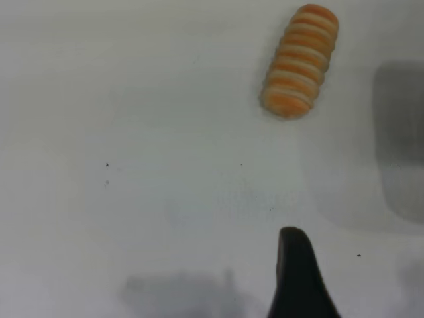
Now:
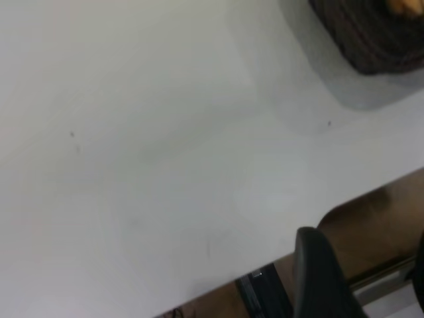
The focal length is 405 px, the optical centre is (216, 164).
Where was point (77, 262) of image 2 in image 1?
[60, 294]
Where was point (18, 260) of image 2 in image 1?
[2, 267]
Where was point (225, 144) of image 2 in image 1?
[251, 233]
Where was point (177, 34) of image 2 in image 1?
[244, 107]
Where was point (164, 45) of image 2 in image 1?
[228, 112]
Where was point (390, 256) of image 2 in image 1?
out of view
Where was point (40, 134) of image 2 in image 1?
[76, 149]
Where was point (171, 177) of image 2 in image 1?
[185, 245]
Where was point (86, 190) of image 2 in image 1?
[98, 224]
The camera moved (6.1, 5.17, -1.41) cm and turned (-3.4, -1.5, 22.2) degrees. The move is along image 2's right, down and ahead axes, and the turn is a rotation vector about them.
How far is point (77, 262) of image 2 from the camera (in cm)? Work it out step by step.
Same point in image 1: (60, 294)
Lens distortion: small
Corrected for the turn = (60, 294) rotated by (3.4, 1.5, -22.2) degrees = (129, 313)
Shift in x = 129 − 77 = 52 px
Pixels from centre = 129 − 216 = -87 px
Depth = (focal length × move right − pixels from centre × move ahead) / shift = (405 × 6.1 − (-87) × (-1.41)) / 52 = (2470.5 − 122.67) / 52 = 2347.83 / 52 = 45.2 cm
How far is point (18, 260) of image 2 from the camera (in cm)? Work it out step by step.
Same point in image 1: (2, 267)
Lens distortion: small
Corrected for the turn = (2, 267) rotated by (3.4, 1.5, -22.2) degrees = (67, 310)
Shift in y = 310 − 260 = 50 px
Pixels from centre = 310 − 164 = 146 px
Depth = (focal length × move down − pixels from centre × move ahead) / shift = (405 × 5.17 − 146 × (-1.41)) / 50 = (2093.85 − (-205.86)) / 50 = 2299.71 / 50 = 46.0 cm
